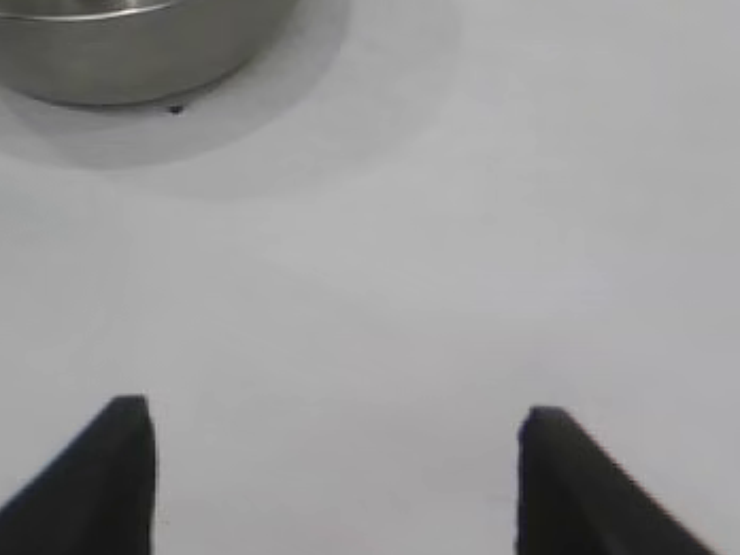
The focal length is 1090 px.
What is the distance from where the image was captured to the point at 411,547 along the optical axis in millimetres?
356

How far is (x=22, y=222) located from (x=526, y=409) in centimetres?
20.7

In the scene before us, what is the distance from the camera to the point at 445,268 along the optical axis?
1.371ft

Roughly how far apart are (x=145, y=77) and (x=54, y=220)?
6.7 centimetres

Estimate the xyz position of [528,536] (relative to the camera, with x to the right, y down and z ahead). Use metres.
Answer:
(0.016, 0.027, 0.117)

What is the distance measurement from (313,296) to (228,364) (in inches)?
1.64

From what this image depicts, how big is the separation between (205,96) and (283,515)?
0.635ft

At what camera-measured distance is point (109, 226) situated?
0.43 metres

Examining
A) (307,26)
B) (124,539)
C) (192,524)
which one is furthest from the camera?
(307,26)

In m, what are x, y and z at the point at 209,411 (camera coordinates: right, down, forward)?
(-0.056, 0.046, 0.381)

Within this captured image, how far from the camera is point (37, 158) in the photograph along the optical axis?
17.54 inches

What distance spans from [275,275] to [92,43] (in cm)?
10.9

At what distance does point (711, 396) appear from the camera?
0.39 metres

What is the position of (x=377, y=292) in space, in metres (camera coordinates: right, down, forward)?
(0.003, 0.006, 0.411)

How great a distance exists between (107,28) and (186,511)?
0.17 metres

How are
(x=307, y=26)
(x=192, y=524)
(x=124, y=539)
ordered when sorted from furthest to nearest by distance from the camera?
(x=307, y=26) → (x=192, y=524) → (x=124, y=539)

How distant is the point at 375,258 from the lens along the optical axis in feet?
1.38

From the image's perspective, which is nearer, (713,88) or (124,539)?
(124,539)

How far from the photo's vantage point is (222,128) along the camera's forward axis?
0.46 metres

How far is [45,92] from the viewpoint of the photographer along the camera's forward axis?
0.43m

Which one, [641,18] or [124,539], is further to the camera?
[641,18]

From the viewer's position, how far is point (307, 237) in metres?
0.42

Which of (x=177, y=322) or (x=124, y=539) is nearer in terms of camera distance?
(x=124, y=539)
